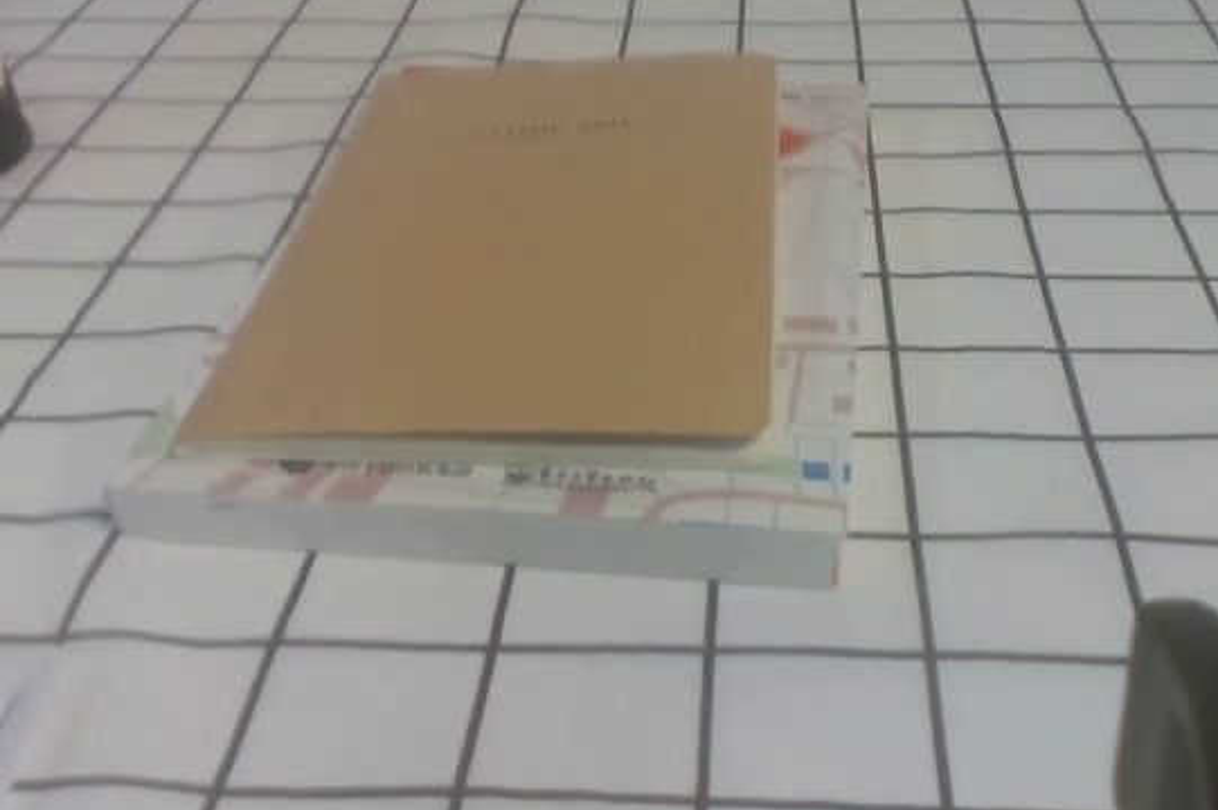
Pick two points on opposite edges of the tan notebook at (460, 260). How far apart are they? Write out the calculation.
Physical size ≈ 13.9 cm
Opposite edges: (276, 269), (771, 245)
Size in the image = √((771 - 276)² + (269 - 245)²) = 496 px
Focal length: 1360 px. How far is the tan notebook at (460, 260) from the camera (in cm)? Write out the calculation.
Distance = focal length × physical size / size in the image = 1360 × 13.9 / 496 = 38.1 cm
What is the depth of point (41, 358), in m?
0.390
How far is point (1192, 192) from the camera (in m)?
0.460
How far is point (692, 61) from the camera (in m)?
0.476
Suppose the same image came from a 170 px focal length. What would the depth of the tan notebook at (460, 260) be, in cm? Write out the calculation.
Distance = focal length × physical size / size in the image = 170 × 13.9 / 496 = 4.8 cm
